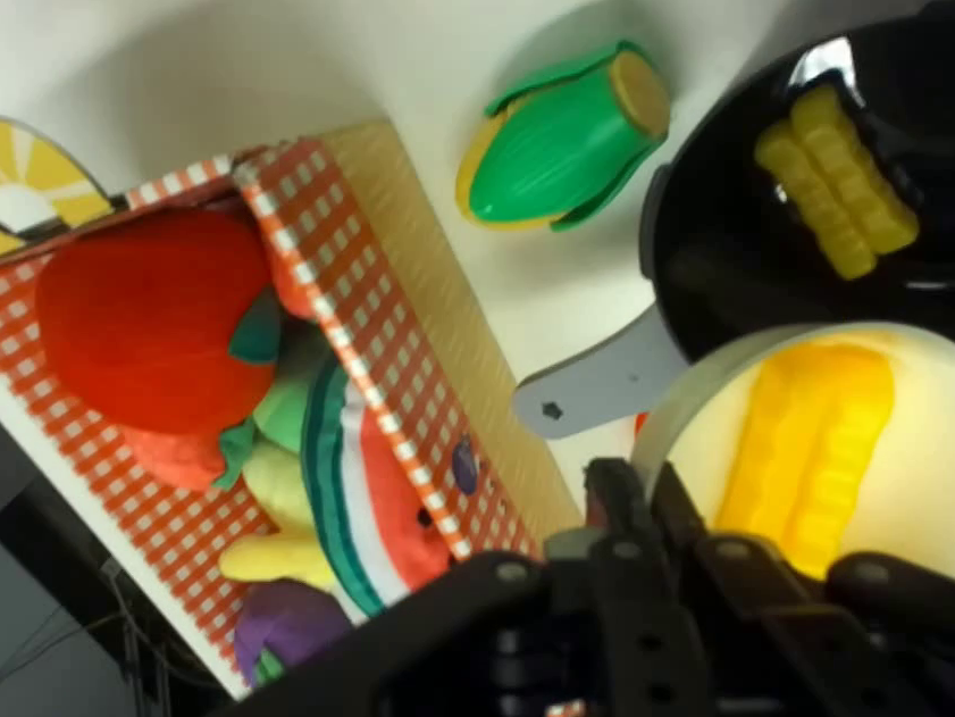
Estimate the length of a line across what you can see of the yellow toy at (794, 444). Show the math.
Actual size ≈ 2.8 cm
Endpoints: (741, 424), (866, 472)
Apparent size = sqrt((866 - 741)^2 + (472 - 424)^2) = 134 px
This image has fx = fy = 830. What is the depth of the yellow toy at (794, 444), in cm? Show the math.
Distance = focal length * actual size / apparent size = 830 * 2.8 / 134 = 17.3 cm
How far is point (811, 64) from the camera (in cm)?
23.3
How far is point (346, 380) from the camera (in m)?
0.29
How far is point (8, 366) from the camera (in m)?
0.34
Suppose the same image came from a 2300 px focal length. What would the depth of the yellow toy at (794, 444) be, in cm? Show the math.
Distance = focal length * actual size / apparent size = 2300 * 2.8 / 134 = 48.1 cm
